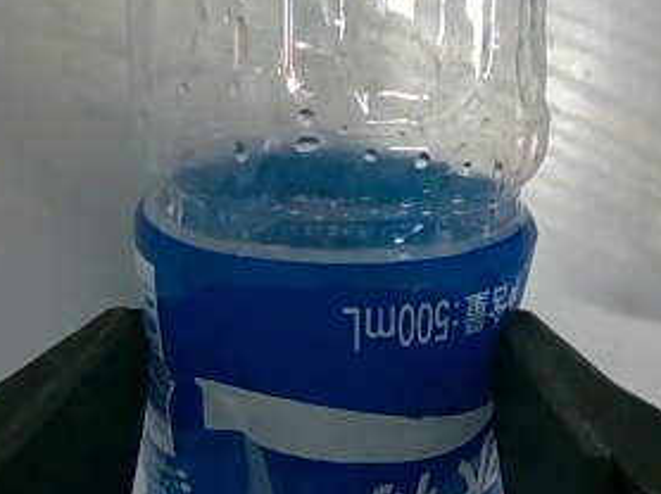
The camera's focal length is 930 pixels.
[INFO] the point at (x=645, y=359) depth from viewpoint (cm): 21.9
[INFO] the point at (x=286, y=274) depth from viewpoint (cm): 12.6
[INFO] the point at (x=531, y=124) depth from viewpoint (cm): 19.2
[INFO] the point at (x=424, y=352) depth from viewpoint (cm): 13.0
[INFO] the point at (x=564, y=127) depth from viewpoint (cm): 20.1
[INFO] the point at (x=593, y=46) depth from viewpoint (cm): 19.7
